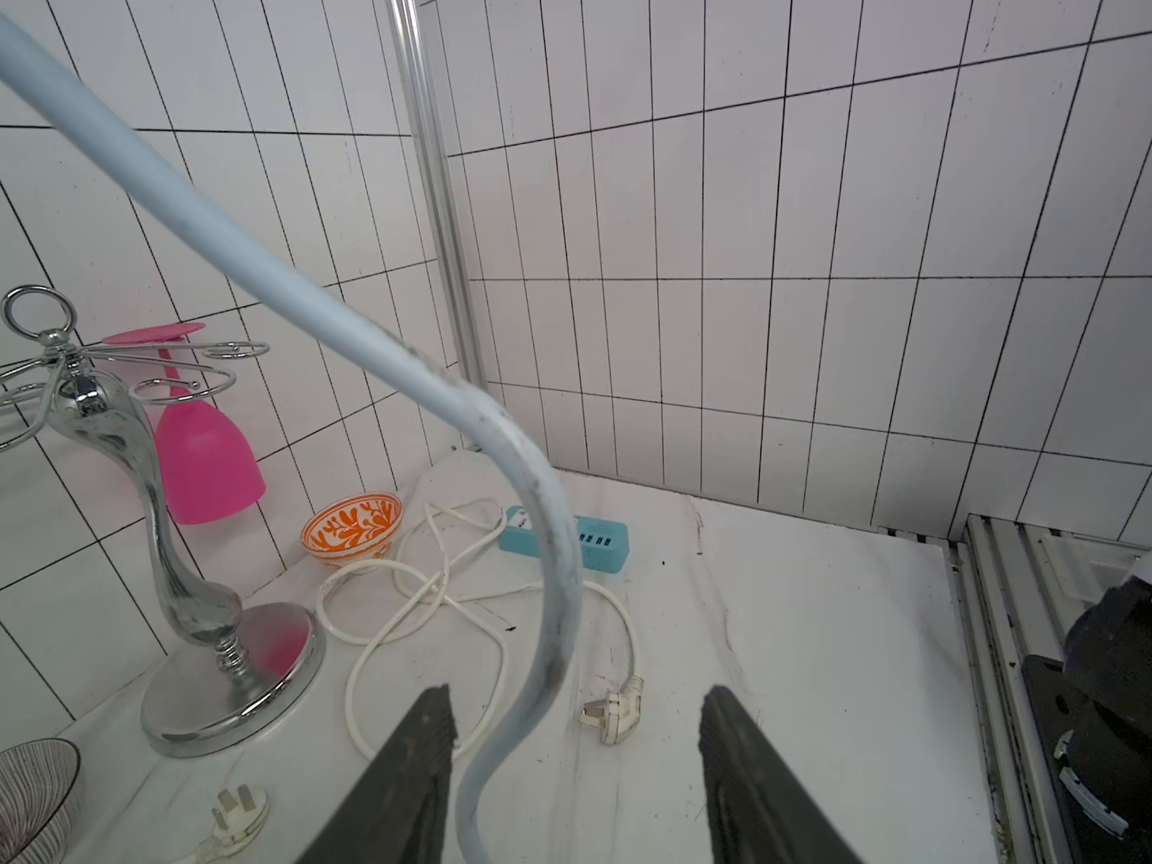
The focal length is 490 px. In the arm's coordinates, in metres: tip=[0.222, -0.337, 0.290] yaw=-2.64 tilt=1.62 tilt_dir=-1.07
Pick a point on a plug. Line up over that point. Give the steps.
Plug: pixel (615, 712)
Spot straight below the gripper: below the image
Gap right in the image: about 0.014 m
Gap up in the image: about 0.188 m
Image right, in the arm's axes = (cos(yaw), sin(yaw)) = (cos(-2.64), sin(-2.64)) = (-0.877, -0.481)
Image up, in the arm's axes = (-sin(yaw), cos(yaw)) = (0.481, -0.877)
Move = gap right * image right + gap up * image up = 0.014 * (-0.877, -0.481) + 0.188 * (0.481, -0.877) = (0.078, -0.172) m
Target = tip + move = (0.222, -0.337) + (0.078, -0.172) = (0.300, -0.509) m
Distance to move = sqrt(0.078^2 + (-0.172)^2) = 0.189 m
Lined up already (within 0.02 m)? 0.189 >= 0.02, so no
